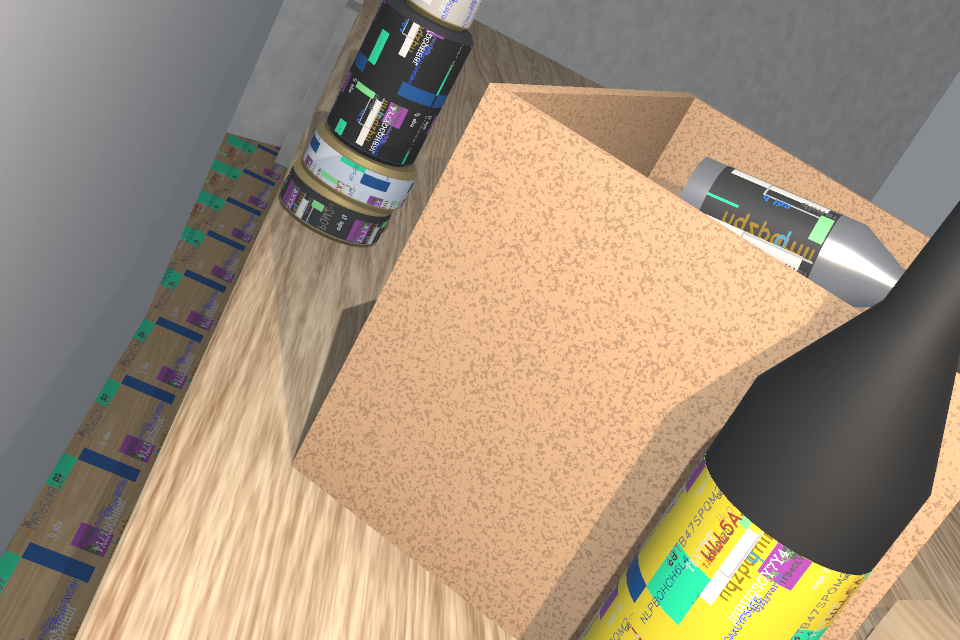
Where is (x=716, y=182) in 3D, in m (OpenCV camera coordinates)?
(0.148, -0.086, 0.724)

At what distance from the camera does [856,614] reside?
19.28 inches

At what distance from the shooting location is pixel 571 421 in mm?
527

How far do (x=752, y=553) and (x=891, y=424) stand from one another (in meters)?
0.068

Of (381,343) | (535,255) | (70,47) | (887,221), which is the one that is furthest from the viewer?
(887,221)

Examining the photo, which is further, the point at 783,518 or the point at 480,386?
the point at 480,386

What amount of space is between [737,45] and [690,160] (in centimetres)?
398.5

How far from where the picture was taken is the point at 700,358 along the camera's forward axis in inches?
19.60

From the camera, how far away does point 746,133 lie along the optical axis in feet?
2.753

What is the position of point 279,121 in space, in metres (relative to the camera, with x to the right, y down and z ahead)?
(-0.653, -0.647, 3.779)

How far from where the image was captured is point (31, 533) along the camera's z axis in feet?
5.713

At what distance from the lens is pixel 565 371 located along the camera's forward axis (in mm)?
524

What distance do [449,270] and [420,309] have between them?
25 mm

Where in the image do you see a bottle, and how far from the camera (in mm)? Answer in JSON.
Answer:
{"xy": [796, 232], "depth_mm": 703}

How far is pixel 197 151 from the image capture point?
71.78 inches

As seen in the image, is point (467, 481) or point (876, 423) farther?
point (467, 481)

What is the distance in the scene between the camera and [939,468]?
46.6 centimetres
